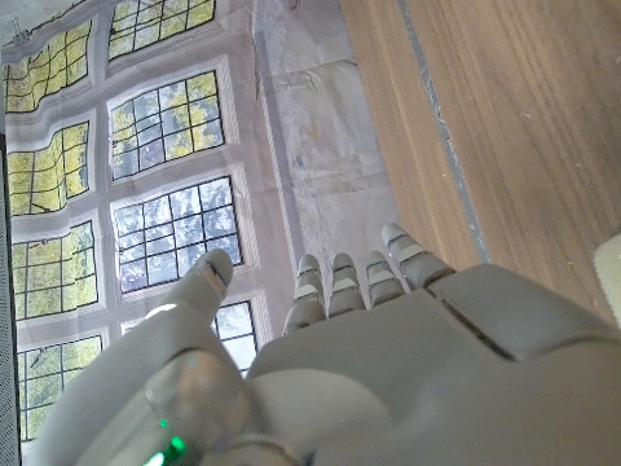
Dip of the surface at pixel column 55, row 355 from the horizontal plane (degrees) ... 73
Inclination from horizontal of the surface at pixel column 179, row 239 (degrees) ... 87
